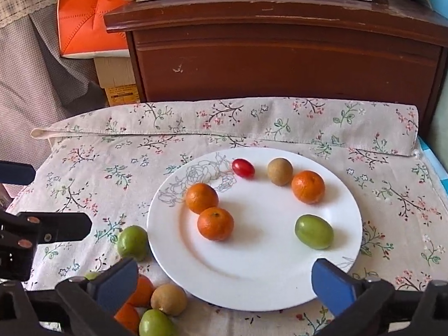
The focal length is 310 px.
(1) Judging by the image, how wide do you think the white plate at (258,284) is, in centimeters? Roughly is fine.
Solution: I'd say 20 centimeters.
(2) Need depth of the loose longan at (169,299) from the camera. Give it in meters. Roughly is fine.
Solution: It's 0.22 meters away.
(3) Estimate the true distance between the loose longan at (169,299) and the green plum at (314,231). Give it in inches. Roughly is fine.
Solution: About 5 inches.
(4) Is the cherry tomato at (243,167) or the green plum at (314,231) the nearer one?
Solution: The green plum is closer to the camera.
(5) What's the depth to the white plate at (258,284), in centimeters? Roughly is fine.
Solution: Maybe 24 centimeters.
